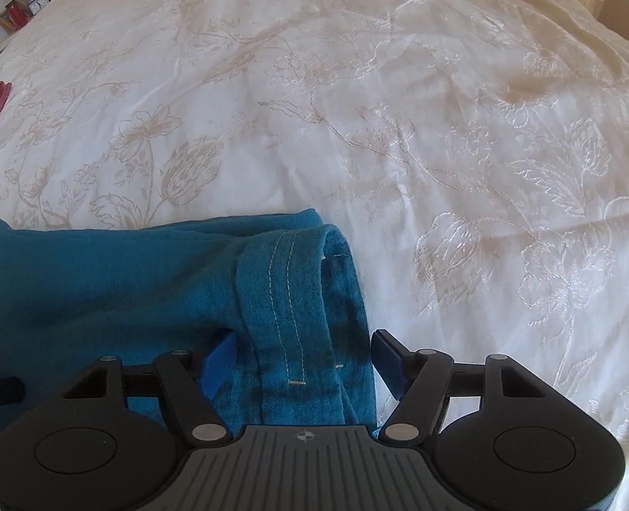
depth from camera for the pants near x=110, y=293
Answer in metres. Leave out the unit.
0.146

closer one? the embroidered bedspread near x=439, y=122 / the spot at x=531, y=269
spot at x=531, y=269

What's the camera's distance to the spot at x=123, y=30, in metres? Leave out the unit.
0.352

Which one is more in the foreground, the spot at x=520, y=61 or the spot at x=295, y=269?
spot at x=295, y=269

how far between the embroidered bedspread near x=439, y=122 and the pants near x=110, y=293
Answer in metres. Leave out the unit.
0.252

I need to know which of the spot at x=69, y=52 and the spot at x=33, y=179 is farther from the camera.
spot at x=69, y=52

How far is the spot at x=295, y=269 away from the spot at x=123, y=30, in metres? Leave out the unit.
0.517

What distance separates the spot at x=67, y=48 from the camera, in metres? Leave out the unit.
0.366

